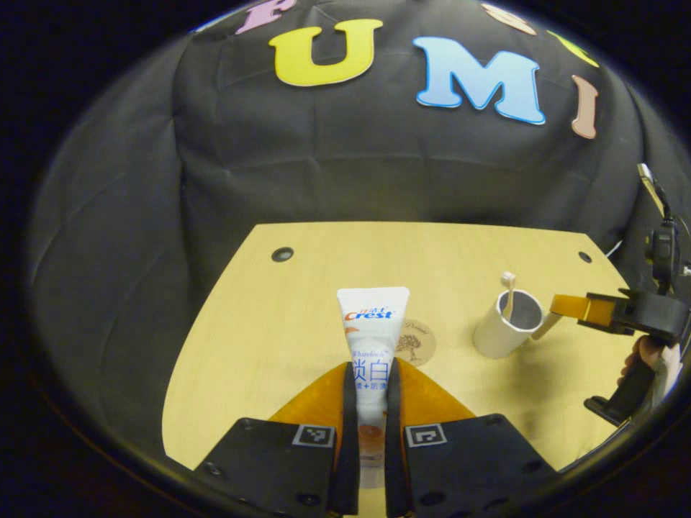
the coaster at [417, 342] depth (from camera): 36 cm
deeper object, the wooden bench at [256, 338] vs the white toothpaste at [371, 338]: The wooden bench
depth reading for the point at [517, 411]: 20 cm
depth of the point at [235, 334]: 39 cm
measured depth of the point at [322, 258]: 54 cm
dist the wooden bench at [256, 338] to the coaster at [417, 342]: 29 cm
